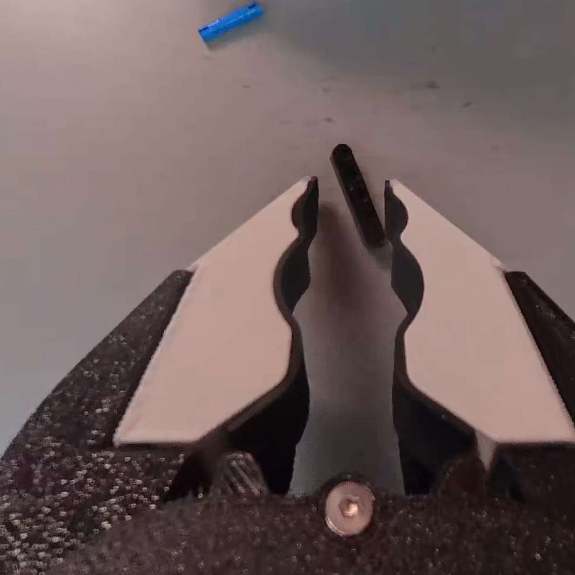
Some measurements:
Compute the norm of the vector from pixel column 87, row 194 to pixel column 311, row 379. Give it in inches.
3.9in.

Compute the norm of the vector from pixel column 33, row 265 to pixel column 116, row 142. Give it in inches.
1.9in.

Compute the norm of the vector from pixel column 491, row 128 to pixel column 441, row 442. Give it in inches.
5.3in.

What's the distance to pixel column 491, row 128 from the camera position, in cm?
15.5cm.

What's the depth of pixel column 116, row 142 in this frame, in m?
0.156m.

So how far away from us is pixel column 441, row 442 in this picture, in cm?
7.2cm.

